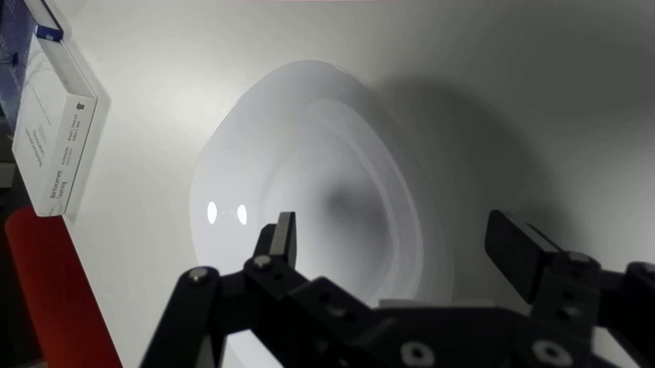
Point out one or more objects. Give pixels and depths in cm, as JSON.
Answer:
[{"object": "white plate", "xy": [311, 169], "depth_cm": 26.2}]

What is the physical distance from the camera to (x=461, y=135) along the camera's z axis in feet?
0.69

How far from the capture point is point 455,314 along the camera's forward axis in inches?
3.83

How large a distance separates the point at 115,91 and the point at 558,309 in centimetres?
51.1

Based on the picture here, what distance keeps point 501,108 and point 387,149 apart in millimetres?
66

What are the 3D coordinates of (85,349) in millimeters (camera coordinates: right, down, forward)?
(-395, 271, 616)

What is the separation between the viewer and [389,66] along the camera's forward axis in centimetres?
23.6

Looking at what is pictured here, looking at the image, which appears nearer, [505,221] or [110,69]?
[505,221]

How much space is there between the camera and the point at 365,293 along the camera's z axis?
0.24 m

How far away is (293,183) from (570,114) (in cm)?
17.1

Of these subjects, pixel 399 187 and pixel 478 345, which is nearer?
pixel 478 345

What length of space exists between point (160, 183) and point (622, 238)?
0.39 m

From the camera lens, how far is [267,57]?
30.1 centimetres

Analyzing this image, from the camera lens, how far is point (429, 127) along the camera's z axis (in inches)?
8.76

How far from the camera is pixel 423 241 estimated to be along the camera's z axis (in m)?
0.22

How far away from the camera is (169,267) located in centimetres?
40.3

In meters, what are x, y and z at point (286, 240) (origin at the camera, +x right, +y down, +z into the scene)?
(-0.014, 0.019, 0.129)

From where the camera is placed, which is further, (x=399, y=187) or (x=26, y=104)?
(x=26, y=104)
